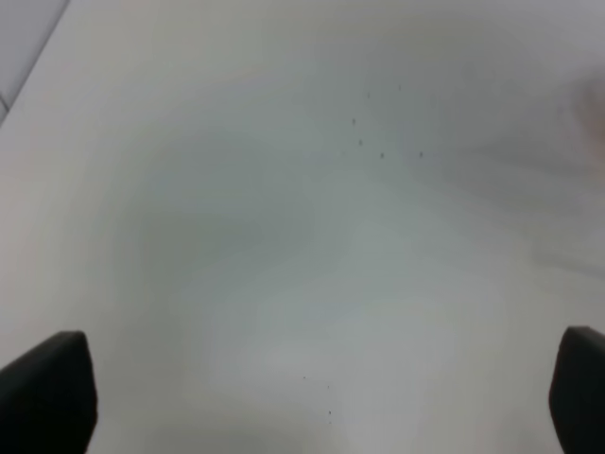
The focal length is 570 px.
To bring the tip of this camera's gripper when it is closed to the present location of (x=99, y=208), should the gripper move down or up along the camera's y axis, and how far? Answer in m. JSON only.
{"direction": "up", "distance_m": 0.049}

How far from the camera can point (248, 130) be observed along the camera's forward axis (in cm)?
52.1

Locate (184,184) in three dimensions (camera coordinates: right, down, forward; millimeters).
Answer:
(-106, -39, 494)

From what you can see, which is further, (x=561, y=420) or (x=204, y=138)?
(x=204, y=138)

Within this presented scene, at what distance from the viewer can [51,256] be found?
18.16 inches

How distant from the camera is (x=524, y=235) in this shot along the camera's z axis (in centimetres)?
46.4

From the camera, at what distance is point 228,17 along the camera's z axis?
60.7cm

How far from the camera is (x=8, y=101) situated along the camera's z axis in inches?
21.51

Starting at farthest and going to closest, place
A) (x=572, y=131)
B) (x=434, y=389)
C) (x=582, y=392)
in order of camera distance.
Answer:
(x=572, y=131) > (x=434, y=389) > (x=582, y=392)

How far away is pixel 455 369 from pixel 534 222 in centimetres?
14.5

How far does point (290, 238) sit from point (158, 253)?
10.7cm

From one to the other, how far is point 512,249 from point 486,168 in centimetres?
7.8

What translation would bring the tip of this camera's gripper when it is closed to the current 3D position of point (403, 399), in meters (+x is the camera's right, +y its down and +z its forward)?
(0.062, 0.086, 0.272)

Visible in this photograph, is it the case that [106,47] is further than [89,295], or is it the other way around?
[106,47]

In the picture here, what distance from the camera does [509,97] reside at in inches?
21.13

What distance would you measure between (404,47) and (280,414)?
1.251 ft

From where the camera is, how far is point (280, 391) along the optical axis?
0.40 meters

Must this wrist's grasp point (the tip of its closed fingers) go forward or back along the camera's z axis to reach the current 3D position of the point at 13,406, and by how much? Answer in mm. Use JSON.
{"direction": "back", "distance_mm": 30}

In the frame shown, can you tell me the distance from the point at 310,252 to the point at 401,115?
0.16m

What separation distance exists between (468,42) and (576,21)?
118mm

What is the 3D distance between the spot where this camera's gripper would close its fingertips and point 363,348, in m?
0.30

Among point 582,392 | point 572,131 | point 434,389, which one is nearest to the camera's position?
point 582,392

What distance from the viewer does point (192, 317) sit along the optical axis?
17.20 inches

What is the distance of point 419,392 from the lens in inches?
15.66

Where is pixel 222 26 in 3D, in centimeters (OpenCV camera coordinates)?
(-8.8, -21.2, 59.9)

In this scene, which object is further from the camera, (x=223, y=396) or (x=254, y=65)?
(x=254, y=65)

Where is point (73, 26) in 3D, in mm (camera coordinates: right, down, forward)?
(-243, -212, 600)
